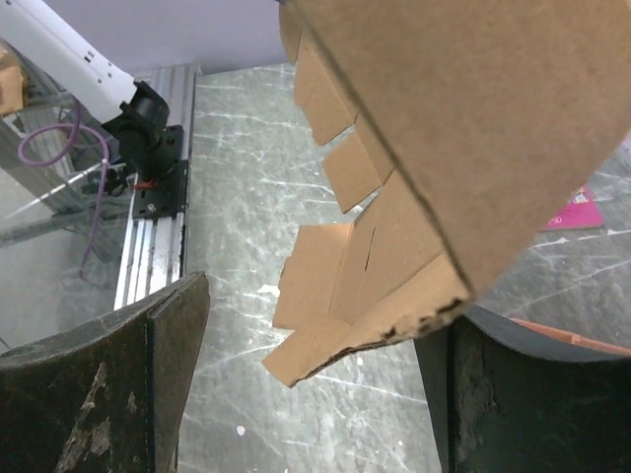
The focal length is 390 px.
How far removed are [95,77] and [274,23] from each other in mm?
403

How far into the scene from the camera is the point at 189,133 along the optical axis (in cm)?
70.4

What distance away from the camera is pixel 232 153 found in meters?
0.676

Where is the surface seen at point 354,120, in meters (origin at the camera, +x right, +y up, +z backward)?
(0.021, 0.075, -0.257)

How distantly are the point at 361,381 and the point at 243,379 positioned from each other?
5.68 inches

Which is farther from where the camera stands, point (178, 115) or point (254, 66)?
point (254, 66)

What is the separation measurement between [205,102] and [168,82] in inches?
4.22

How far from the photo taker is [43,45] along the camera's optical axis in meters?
0.444

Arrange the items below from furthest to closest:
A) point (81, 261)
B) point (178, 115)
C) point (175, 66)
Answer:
point (175, 66) > point (178, 115) > point (81, 261)

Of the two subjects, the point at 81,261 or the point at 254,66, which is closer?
the point at 81,261

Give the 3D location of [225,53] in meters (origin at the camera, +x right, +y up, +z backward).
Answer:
(-0.203, 0.374, -0.800)

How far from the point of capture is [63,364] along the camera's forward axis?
6.1 cm

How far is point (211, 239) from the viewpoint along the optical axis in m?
0.584

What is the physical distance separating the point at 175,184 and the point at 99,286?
192 millimetres

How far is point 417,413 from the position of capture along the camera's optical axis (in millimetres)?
441

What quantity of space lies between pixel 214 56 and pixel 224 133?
21.7 cm

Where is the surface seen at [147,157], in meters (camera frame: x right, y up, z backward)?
(-0.265, 0.116, -0.582)

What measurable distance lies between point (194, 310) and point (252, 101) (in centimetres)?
68.7

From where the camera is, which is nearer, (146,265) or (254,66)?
(146,265)

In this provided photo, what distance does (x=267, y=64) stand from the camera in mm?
828

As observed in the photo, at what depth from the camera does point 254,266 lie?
21.84 inches

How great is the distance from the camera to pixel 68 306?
21.65 inches

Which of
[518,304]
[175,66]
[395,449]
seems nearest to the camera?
[395,449]
